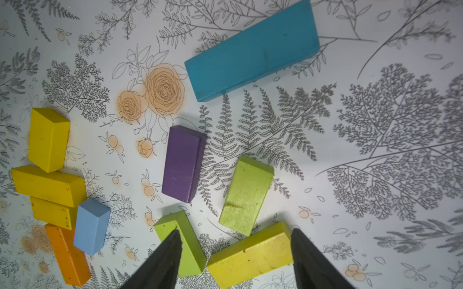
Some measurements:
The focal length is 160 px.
1. Tell me how the hand must move, in its own frame, to be at the purple block at (187, 141). (in m) No need to be exact. Count left and down and forward as positive.
[+0.04, -0.03, +0.06]
2. Q: fingertip offset to the long teal block at (280, 41) in gripper frame, in m? No need to be exact. Count left and down and forward as positive.
[-0.03, -0.10, +0.06]
